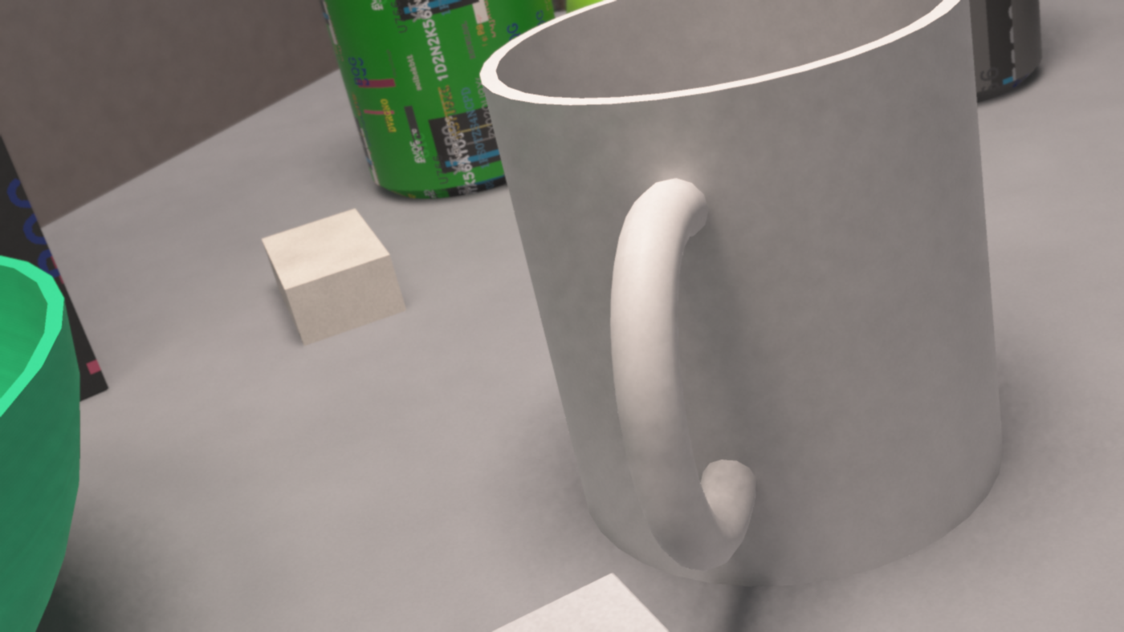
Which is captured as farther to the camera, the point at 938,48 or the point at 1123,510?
the point at 1123,510

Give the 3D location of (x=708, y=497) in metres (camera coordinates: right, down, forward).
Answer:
(0.025, 0.031, 0.213)

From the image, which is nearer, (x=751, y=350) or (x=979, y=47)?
(x=751, y=350)

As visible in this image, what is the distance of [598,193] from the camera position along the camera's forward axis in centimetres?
20.6

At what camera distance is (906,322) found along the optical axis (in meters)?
0.21

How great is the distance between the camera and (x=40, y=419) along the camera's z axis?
20.4cm

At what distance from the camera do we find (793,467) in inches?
8.61

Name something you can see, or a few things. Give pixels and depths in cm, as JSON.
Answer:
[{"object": "mug", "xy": [774, 278], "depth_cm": 20.3}]

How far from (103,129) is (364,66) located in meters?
3.30

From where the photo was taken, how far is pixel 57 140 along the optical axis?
11.124ft

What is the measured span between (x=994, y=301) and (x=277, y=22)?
3838 millimetres

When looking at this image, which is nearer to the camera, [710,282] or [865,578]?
[710,282]

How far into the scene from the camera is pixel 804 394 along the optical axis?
21.2 cm

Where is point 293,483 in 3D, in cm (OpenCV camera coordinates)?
(-6.6, 4.1, 30.4)

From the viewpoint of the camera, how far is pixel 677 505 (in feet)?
0.60

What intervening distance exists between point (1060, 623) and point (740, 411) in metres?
0.06

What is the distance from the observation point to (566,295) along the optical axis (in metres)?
0.23

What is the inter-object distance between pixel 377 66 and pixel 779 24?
21.6cm
